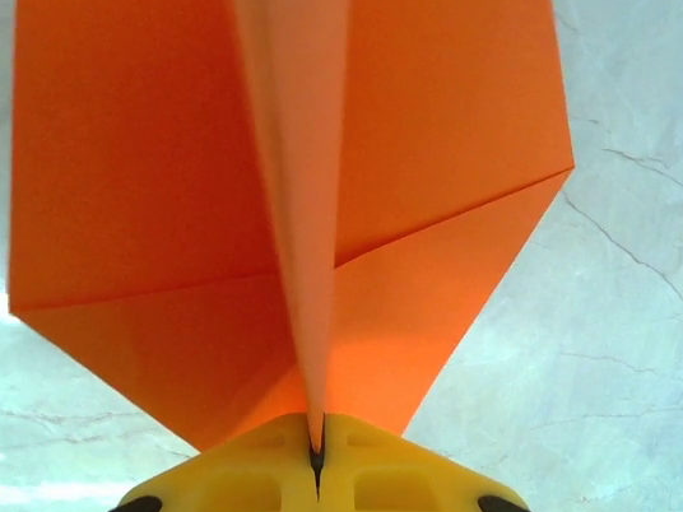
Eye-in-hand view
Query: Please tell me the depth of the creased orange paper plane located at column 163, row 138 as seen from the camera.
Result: I'd estimate 0.083 m.
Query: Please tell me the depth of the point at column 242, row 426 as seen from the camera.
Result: I'd estimate 0.106 m.
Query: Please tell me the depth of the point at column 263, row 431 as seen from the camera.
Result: I'd estimate 0.081 m.
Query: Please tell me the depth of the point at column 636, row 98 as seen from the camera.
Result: I'd estimate 0.128 m.
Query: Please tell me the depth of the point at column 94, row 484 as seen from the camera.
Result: I'd estimate 0.113 m.
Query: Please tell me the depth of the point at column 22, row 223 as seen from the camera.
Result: I'd estimate 0.080 m.
